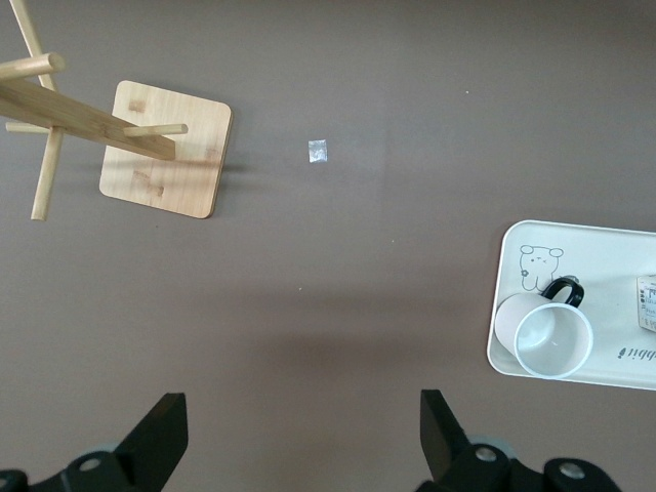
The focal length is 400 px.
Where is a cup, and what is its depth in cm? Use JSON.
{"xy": [547, 333], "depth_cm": 55.7}
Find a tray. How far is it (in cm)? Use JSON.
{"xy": [607, 258], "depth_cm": 54.4}
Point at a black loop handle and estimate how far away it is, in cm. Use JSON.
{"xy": [559, 284], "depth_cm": 52.7}
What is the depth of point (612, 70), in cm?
52.3
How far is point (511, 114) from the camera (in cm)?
53.2
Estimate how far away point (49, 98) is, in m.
0.31
